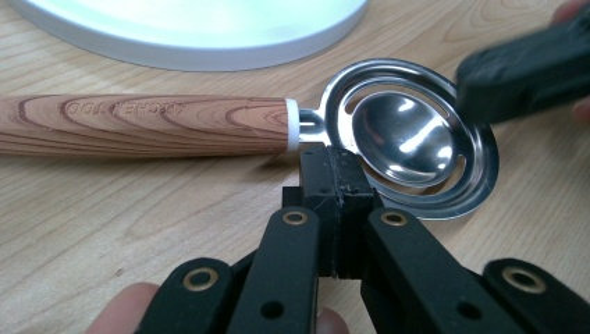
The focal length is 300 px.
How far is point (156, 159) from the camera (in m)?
0.107
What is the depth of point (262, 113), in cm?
10.1
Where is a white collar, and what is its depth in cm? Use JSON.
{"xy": [292, 125], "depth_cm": 10.2}
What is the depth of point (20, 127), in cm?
8.7
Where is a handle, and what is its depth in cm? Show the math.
Pixel: (139, 124)
Opposite edges: (145, 95), (145, 156)
Size in pixels = 156 - 95 = 61 px
Real size ≈ 2.0 cm
Distance from the camera = focal length · real size / size in pixels = 300 · 2.0 / 61 = 9.8 cm
